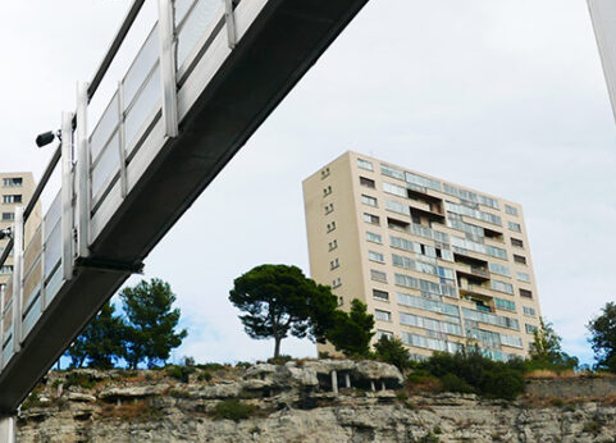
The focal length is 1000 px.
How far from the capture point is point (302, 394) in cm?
6233

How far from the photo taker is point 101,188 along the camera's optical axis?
11.4 metres

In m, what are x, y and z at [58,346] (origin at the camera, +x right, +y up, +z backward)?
(-3.62, -1.80, -14.19)

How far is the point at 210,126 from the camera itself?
9178 millimetres

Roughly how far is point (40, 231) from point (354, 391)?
165 ft

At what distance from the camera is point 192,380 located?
207 feet

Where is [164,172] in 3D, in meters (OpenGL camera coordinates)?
(-1.42, 0.48, -9.85)

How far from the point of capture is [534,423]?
208ft

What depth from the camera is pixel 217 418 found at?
2358 inches

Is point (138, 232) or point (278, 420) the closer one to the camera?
point (138, 232)

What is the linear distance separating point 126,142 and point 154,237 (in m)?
1.22

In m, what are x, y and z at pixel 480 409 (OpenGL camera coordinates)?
(10.84, -11.86, -63.64)

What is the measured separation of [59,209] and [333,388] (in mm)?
51405

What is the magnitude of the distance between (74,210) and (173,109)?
3554 millimetres

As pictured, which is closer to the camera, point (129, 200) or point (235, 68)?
point (235, 68)

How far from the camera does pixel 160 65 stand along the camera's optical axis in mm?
9637

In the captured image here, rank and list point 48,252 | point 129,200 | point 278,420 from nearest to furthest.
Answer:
point 129,200 < point 48,252 < point 278,420

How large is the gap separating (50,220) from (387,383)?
179 feet

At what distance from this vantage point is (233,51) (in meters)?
8.24

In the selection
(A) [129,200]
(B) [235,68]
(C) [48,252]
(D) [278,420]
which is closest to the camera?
(B) [235,68]

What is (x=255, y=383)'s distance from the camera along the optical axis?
63199mm

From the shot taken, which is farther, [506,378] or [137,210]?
[506,378]

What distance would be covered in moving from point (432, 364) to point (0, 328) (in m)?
58.2
